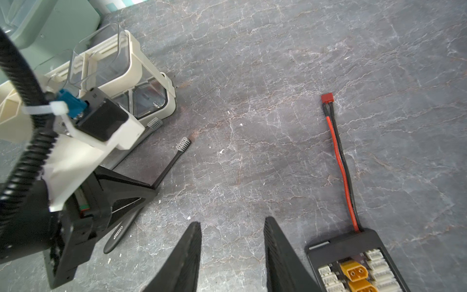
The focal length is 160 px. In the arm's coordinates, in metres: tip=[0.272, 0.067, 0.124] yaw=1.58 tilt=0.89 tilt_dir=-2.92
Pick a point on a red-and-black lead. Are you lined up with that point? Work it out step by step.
Red-and-black lead: at (338, 157)
Where the gripper would land if it went straight down: (254, 225)
Error right in the image ≈ 0.101 m
Error up in the image ≈ 0.068 m
Image right, in the arm's axes = (cos(yaw), sin(yaw)) = (cos(1.58), sin(1.58)) = (-0.009, 1.000)
Image up, in the arm's axes = (-sin(yaw), cos(yaw)) = (-1.000, -0.009)
Move = error right × image right + error up × image up = 0.101 × (-0.009, 1.000) + 0.068 × (-1.000, -0.009) = (-0.069, 0.100) m
New position = tip + move = (0.272, 0.067) + (-0.069, 0.100) = (0.203, 0.167) m
Length of the move = √((-0.069)² + 0.100²) = 0.121 m
Lined up (within 0.02 m)? 0.121 ≥ 0.02, so no
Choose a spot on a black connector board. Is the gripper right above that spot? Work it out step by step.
Black connector board: at (346, 249)
Where the gripper would land if it went straight down: (254, 225)
Error right in the image ≈ 0.088 m
Error up in the image ≈ -0.018 m
Image right, in the arm's axes = (cos(yaw), sin(yaw)) = (cos(1.58), sin(1.58)) = (-0.009, 1.000)
Image up, in the arm's axes = (-sin(yaw), cos(yaw)) = (-1.000, -0.009)
Move = error right × image right + error up × image up = 0.088 × (-0.009, 1.000) + (-0.018) × (-1.000, -0.009) = (0.017, 0.088) m
New position = tip + move = (0.272, 0.067) + (0.017, 0.088) = (0.289, 0.155) m
Length of the move = √(0.017² + 0.088²) = 0.090 m
Lined up (within 0.02 m)? 0.090 ≥ 0.02, so no
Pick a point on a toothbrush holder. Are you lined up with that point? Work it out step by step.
Toothbrush holder: at (143, 76)
Where the gripper would land if it went straight down: (254, 225)
Error right in the image ≈ -0.131 m
Error up in the image ≈ 0.171 m
Image right, in the arm's axes = (cos(yaw), sin(yaw)) = (cos(1.58), sin(1.58)) = (-0.009, 1.000)
Image up, in the arm's axes = (-sin(yaw), cos(yaw)) = (-1.000, -0.009)
Move = error right × image right + error up × image up = -0.131 × (-0.009, 1.000) + 0.171 × (-1.000, -0.009) = (-0.170, -0.133) m
New position = tip + move = (0.272, 0.067) + (-0.170, -0.133) = (0.102, -0.066) m
Length of the move = √((-0.170)² + (-0.133)²) = 0.216 m
Lined up (within 0.02 m)? 0.216 ≥ 0.02, so no
